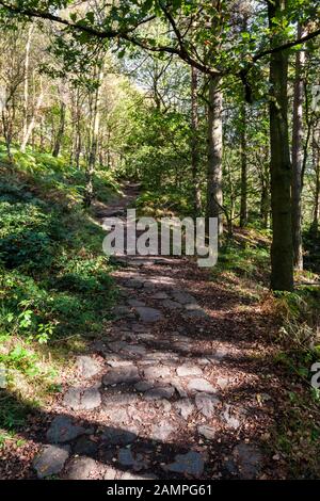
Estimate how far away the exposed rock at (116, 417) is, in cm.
343.8
